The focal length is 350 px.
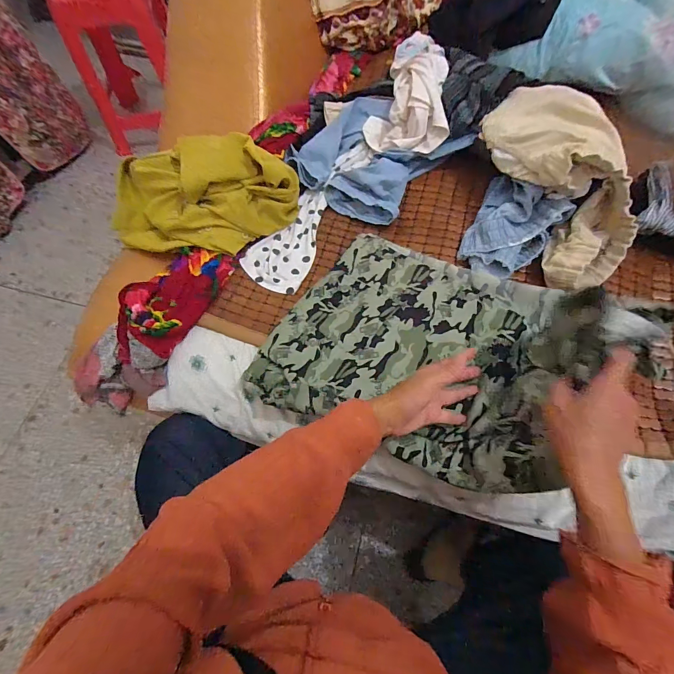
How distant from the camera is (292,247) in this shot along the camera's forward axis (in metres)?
0.618

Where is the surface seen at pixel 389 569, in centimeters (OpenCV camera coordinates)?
(11.5, 50.8, 77.1)

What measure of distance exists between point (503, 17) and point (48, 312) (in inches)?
57.55

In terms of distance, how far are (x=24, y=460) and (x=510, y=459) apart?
3.605ft

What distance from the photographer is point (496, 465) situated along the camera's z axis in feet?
1.275

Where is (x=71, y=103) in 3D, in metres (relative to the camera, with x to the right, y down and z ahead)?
(-0.994, -0.877, 1.325)

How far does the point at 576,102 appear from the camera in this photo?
1.780 feet

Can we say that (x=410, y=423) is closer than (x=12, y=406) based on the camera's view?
Yes

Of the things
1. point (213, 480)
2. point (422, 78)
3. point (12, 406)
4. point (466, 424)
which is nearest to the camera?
point (213, 480)

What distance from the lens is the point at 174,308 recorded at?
0.545 metres

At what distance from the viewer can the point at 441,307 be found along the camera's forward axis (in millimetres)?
510

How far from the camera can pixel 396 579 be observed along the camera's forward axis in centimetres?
76.0

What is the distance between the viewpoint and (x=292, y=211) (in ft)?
2.069

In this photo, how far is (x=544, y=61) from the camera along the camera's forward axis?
754 millimetres

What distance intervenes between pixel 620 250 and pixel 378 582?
0.776 m

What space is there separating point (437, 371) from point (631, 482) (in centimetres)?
30.9

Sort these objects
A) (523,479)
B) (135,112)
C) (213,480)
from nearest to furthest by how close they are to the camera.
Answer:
(213,480) < (523,479) < (135,112)

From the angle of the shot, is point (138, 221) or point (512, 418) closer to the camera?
point (512, 418)

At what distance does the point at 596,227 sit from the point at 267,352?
54.6cm

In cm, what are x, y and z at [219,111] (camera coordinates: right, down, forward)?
(-23.5, -45.1, 70.5)

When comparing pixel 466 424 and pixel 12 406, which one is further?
pixel 12 406

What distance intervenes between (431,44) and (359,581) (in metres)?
1.174

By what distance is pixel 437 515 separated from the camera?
30.69 inches
